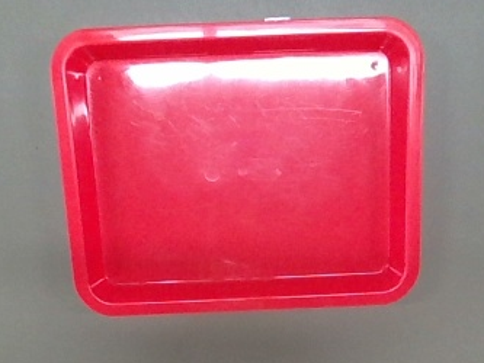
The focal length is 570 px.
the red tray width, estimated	33 cm.
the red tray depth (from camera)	54 cm.
